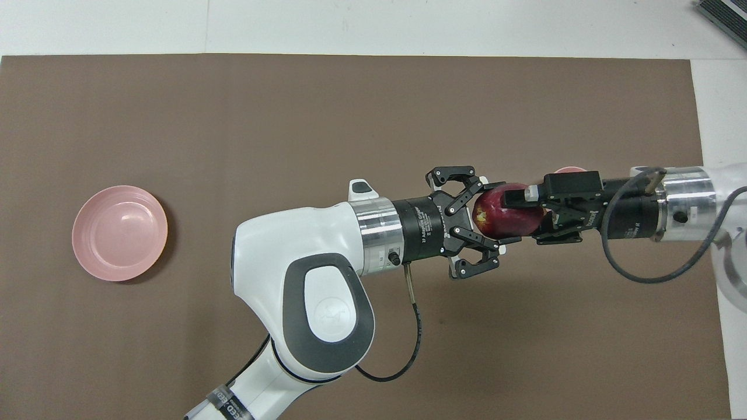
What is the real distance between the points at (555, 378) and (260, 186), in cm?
75.2
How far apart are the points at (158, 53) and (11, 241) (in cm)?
51.7
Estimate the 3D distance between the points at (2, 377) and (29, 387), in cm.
6.0
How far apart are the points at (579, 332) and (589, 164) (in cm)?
37.0
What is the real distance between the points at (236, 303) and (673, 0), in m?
1.244
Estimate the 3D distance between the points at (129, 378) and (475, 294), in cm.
73.9
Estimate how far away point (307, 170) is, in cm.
88.9
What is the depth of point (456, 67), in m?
0.929
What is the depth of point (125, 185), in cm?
86.3
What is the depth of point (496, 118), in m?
0.920
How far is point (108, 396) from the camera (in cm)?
81.3
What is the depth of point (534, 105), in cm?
92.2
